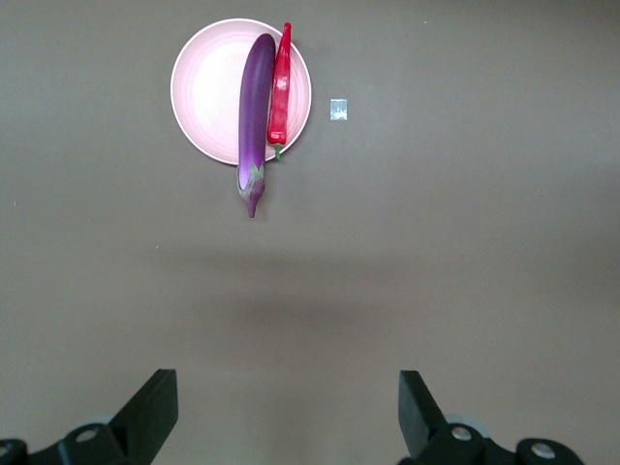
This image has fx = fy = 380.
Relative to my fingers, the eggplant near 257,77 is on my left.
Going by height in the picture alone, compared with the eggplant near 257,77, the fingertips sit lower.
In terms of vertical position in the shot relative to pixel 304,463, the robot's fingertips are further up.
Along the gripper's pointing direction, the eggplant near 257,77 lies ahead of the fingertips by 14in.
